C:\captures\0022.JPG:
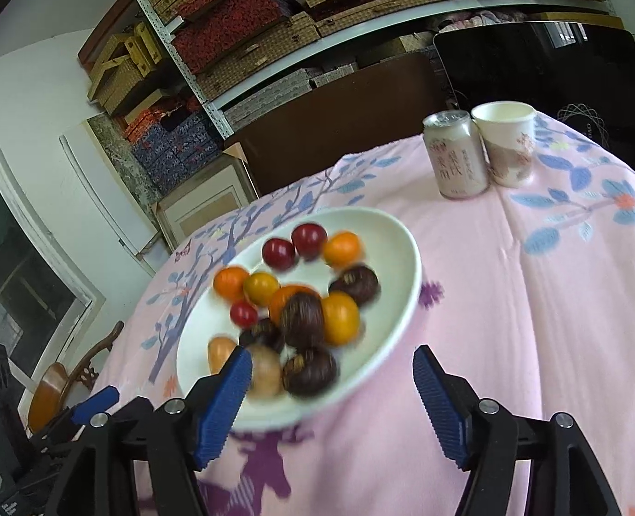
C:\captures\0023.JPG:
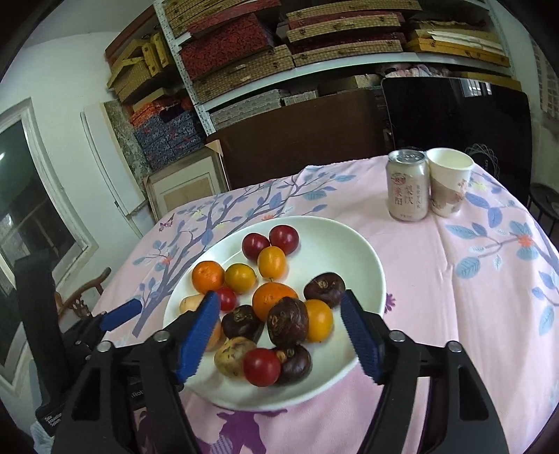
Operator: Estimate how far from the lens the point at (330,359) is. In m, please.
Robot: About 0.159 m.
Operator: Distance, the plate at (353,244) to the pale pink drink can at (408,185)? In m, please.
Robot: About 0.111 m.
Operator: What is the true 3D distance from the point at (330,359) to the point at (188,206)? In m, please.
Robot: About 0.575 m.
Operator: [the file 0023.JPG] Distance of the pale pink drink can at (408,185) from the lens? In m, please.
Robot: About 0.238 m.
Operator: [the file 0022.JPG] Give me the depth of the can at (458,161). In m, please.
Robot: About 0.259 m.
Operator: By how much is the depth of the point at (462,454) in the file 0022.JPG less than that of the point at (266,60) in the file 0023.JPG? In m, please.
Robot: 0.696 m.
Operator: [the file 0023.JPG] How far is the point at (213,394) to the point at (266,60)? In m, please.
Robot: About 1.143 m.
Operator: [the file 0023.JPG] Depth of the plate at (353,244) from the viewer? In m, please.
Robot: About 0.240 m.
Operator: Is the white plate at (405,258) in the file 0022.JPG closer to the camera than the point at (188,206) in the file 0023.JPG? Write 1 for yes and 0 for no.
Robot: 1
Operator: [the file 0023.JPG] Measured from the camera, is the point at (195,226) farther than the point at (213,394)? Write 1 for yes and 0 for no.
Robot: 1
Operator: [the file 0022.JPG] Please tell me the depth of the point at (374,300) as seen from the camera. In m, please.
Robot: About 0.232 m.
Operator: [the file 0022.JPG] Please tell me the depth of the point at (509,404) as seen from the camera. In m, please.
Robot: About 0.121 m.
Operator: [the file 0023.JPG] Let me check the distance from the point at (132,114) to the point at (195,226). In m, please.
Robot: About 1.397 m.
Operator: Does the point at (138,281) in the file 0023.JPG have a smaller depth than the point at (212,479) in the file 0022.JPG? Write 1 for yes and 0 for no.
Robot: 0
